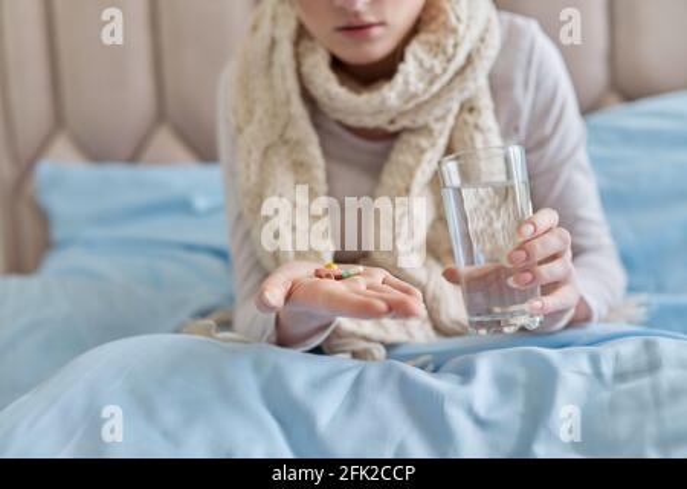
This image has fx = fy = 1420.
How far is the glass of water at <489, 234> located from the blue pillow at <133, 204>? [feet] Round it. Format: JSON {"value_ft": 3}
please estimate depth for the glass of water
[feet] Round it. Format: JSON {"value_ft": 4}
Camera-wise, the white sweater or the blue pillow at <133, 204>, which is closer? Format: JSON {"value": "white sweater"}
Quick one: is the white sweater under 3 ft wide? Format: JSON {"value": true}
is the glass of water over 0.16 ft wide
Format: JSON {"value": true}
